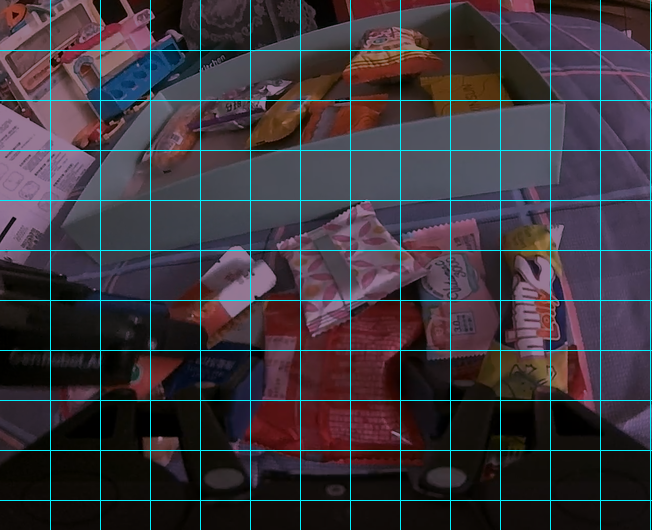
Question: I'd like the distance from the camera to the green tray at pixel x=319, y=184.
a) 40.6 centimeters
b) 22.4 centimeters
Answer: b) 22.4 centimeters

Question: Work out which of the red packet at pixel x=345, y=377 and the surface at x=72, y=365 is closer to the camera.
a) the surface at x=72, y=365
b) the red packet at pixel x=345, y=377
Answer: a) the surface at x=72, y=365

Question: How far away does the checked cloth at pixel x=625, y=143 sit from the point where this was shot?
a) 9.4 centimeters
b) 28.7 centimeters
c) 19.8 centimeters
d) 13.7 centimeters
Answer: c) 19.8 centimeters

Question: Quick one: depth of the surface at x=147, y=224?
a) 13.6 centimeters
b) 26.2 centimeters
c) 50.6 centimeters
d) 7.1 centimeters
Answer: b) 26.2 centimeters

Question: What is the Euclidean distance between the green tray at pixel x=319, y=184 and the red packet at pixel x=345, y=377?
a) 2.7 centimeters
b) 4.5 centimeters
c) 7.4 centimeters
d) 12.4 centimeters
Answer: d) 12.4 centimeters

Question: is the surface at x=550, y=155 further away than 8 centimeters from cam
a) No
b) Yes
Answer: b) Yes

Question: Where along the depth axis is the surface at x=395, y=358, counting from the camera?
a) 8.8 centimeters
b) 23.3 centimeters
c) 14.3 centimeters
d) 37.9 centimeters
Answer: c) 14.3 centimeters

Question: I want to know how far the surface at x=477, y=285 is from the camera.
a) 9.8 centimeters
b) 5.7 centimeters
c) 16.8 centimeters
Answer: c) 16.8 centimeters

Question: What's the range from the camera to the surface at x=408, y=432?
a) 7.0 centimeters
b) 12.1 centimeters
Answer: b) 12.1 centimeters

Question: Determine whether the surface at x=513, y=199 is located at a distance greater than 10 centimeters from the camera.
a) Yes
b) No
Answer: a) Yes

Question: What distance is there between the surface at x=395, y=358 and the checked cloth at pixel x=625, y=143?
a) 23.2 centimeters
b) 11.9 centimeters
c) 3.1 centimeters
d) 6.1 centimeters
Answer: a) 23.2 centimeters

